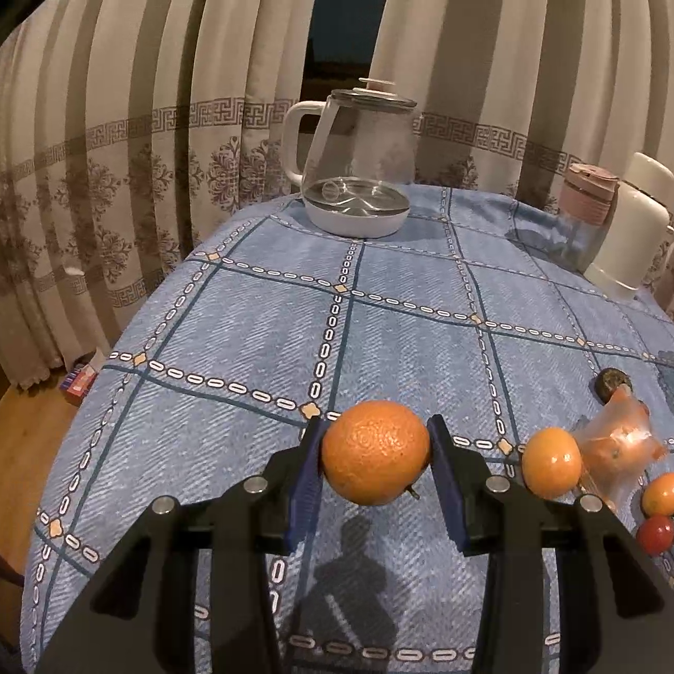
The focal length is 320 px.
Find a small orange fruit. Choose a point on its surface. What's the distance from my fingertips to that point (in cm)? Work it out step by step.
Where the fingertips would meet: at (375, 424), depth ≈ 13.1 cm
Small orange fruit: at (375, 450), depth ≈ 9.6 cm
Forward = object depth - fingertip depth = 9.6 - 13.1 = -3.5 cm
Right of the fingertips ≈ 0.0 cm
Down from the fingertips ≈ -0.1 cm
Straight-line distance = sqrt(forward^2 + right^2 + down^2) = sqrt((-3.5)^2 + 0.0^2 + (-0.1)^2) = 3.5 cm
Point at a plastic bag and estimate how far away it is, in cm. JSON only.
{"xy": [617, 443], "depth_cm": 15.0}
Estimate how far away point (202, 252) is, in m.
0.269
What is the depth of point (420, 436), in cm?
10.4
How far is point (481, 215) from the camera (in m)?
0.501
